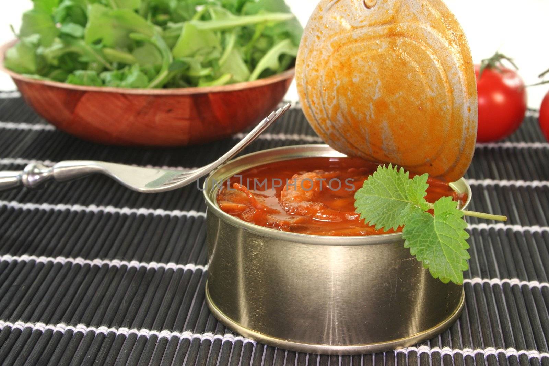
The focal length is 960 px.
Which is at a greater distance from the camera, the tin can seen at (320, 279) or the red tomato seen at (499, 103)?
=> The red tomato
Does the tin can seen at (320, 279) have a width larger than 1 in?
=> Yes
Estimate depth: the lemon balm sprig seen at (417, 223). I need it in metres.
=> 0.305 m
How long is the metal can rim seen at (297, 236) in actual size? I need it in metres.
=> 0.087 m
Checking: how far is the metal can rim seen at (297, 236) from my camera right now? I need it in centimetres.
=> 30.7 cm
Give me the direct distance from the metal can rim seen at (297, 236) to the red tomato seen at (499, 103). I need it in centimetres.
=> 21.4 cm
